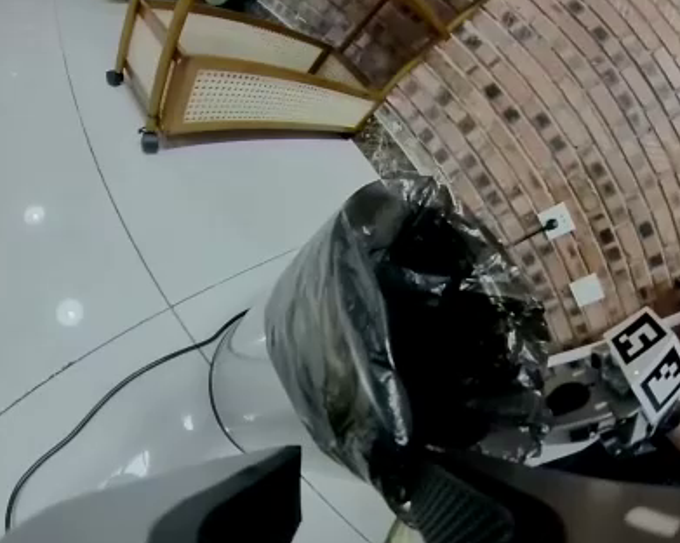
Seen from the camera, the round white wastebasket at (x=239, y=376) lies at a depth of 34.2 centimeters.
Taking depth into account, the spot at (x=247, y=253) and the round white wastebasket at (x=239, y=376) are 21.3 centimeters apart.
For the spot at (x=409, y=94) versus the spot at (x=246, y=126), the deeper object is the spot at (x=409, y=94).
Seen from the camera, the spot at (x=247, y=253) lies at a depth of 45.4 centimeters.
